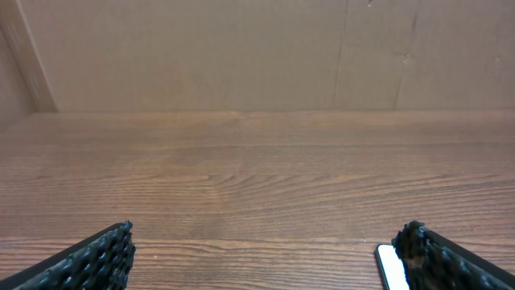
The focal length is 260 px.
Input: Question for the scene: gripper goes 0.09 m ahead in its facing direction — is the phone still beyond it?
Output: Yep.
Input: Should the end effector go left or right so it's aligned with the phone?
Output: right
